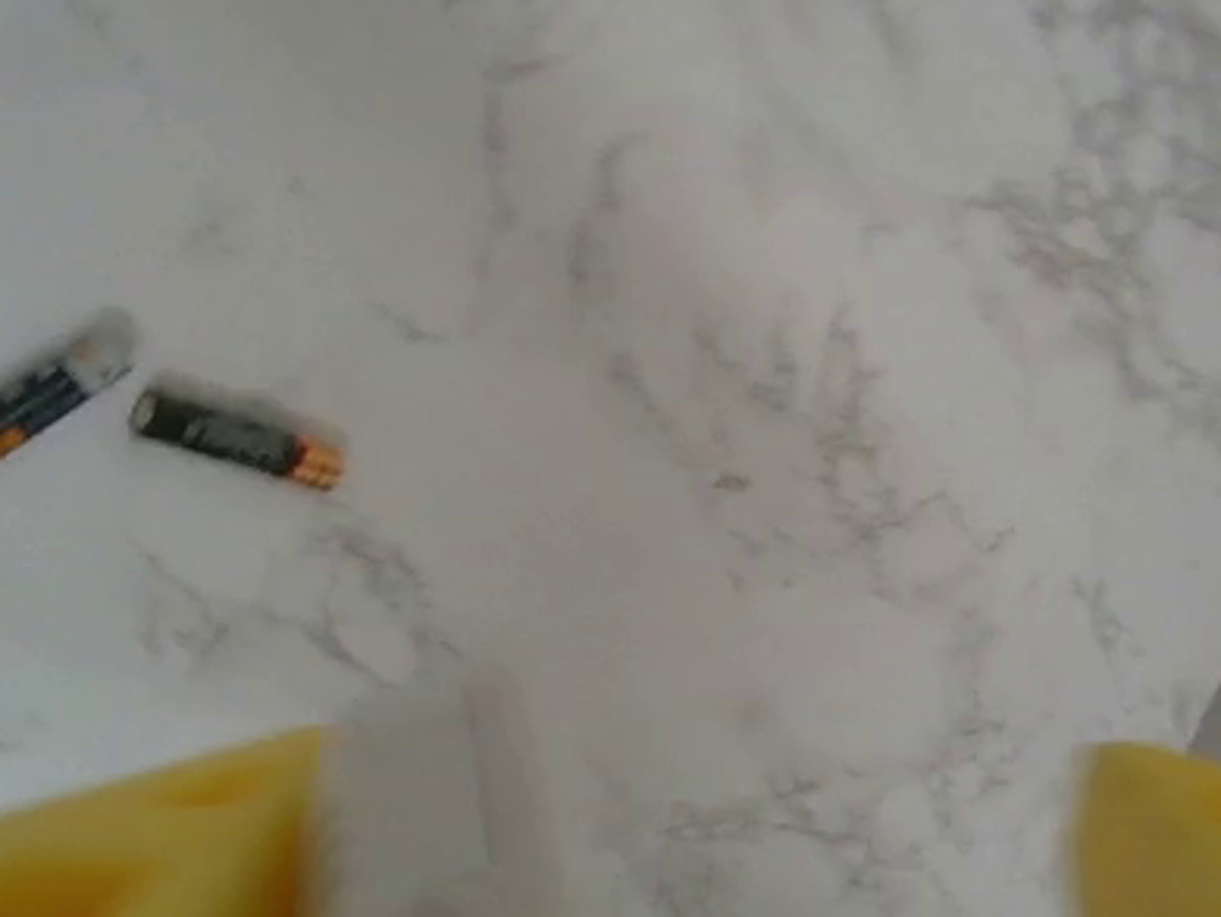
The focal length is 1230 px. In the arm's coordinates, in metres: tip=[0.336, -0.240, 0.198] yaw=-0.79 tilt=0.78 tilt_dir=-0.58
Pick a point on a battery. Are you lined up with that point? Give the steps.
Battery: pixel (36, 399)
Spot straight below the gripper: (20, 312)
Gap right in the picture ~ -0.003 m
Gap up in the picture ~ -0.014 m
Picture right, in the arm's axes = (cos(yaw), sin(yaw)) = (cos(-0.79), sin(-0.79)) = (0.704, -0.710)
Picture up, in the arm's axes = (-sin(yaw), cos(yaw)) = (0.710, 0.704)
Move = gap right * picture right + gap up * picture up = -0.003 * (0.704, -0.710) + (-0.014) * (0.710, 0.704) = (-0.012, -0.008) m
Target = tip + move = (0.336, -0.240) + (-0.012, -0.008) = (0.324, -0.248) m
Length of the move = sqrt((-0.012)**2 + (-0.008)**2) = 0.014 m
Lined up (within 0.02 m)? 0.014 < 0.02, so yes
